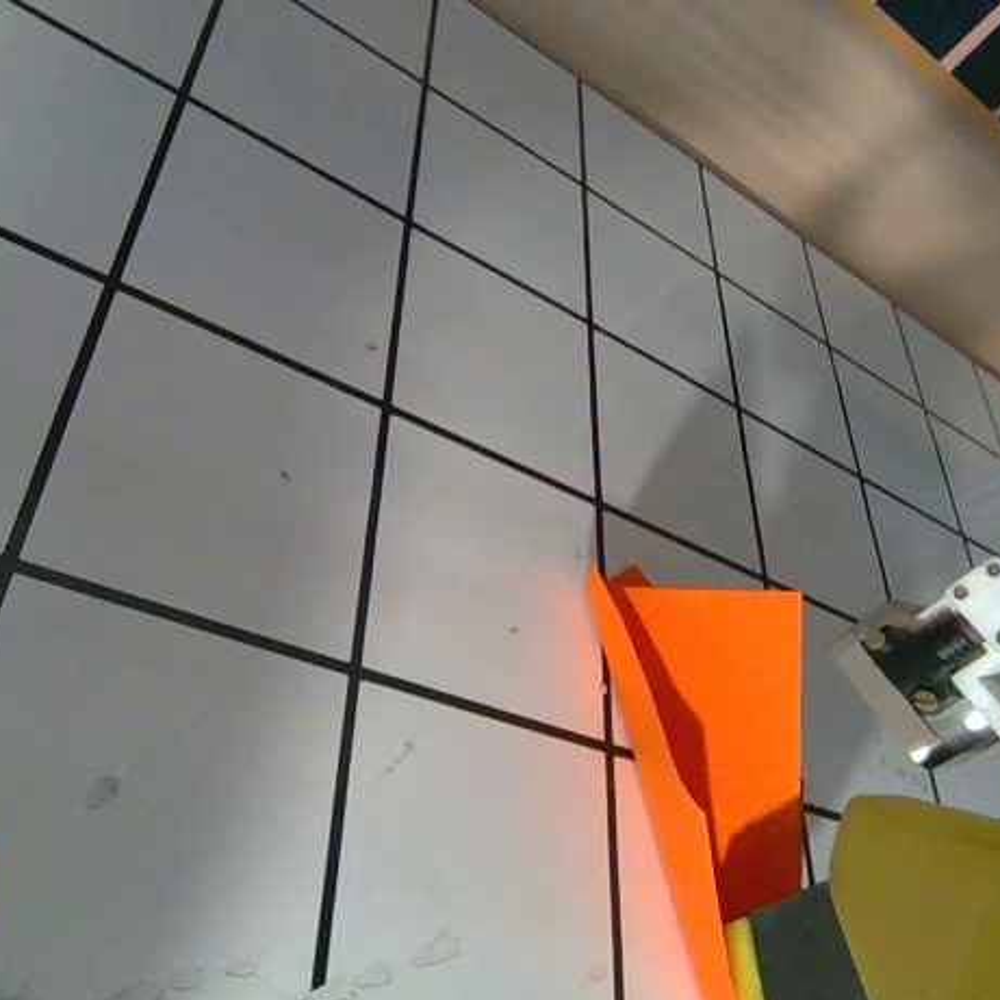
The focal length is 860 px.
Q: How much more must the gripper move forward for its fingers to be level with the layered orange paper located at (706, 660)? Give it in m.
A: 0.172
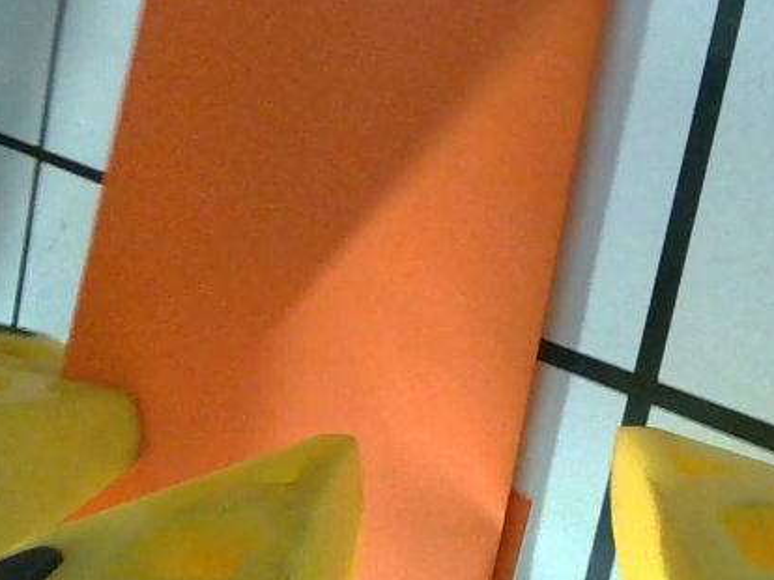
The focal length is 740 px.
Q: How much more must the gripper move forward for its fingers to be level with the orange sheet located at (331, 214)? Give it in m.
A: 0.062
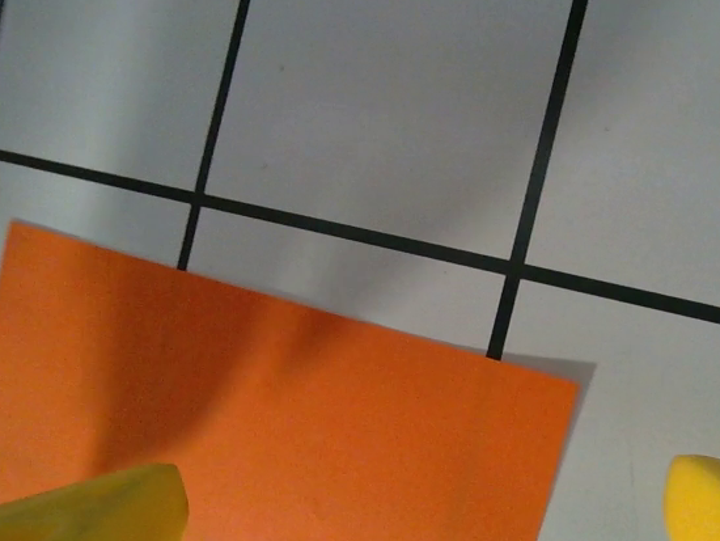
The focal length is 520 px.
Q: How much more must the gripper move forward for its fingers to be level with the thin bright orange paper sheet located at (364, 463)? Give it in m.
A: 0.040
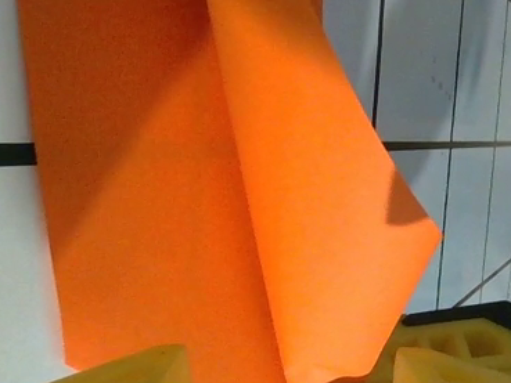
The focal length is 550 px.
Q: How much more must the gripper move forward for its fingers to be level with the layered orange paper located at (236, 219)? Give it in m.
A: 0.055
